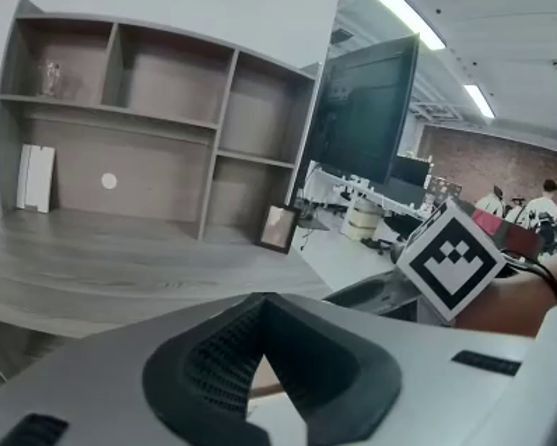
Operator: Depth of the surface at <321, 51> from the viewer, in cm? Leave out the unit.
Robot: 62
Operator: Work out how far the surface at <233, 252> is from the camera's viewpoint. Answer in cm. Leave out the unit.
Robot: 62
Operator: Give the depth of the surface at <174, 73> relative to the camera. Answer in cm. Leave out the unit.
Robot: 48
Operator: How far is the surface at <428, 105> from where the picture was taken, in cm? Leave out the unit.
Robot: 345
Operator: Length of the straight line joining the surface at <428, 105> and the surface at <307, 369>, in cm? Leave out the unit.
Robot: 517
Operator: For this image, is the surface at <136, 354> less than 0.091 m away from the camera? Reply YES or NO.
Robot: YES
